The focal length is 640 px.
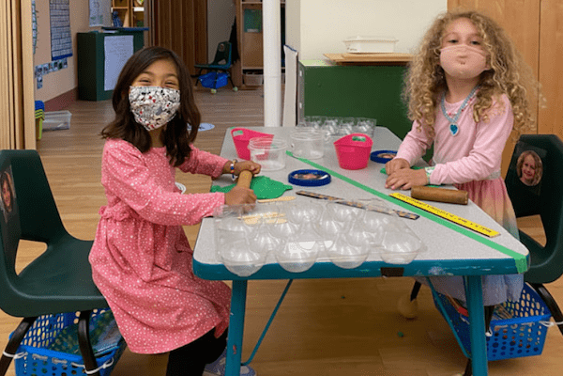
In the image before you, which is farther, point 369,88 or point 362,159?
point 369,88

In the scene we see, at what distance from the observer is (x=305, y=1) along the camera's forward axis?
3061 millimetres

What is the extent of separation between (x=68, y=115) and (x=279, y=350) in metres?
5.13

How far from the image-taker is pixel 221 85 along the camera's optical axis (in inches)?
385

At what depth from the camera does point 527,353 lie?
1.97 m

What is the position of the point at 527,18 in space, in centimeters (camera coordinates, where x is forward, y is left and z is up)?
(328, -127, 87)

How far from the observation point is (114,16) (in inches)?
402

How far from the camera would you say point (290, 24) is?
3824 millimetres

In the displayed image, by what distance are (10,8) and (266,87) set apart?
2.44 metres

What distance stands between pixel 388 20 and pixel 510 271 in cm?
211

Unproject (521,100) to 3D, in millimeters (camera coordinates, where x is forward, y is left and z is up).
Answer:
(1856, -697, 255)

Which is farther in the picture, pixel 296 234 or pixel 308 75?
pixel 308 75

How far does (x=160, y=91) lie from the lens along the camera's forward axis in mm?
1673

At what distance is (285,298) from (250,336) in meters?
0.37

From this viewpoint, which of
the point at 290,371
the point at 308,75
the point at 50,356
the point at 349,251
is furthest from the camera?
the point at 308,75

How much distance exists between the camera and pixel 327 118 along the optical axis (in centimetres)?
263

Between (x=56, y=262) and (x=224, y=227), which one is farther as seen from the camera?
(x=56, y=262)

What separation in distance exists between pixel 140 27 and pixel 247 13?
1.69m

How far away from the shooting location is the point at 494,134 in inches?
71.1

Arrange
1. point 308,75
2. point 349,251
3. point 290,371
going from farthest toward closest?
point 308,75
point 290,371
point 349,251

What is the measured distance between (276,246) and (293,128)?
1.29 meters

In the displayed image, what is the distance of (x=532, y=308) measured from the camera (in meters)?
2.05

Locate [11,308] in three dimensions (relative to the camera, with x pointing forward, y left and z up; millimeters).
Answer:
(1598, 675, -302)
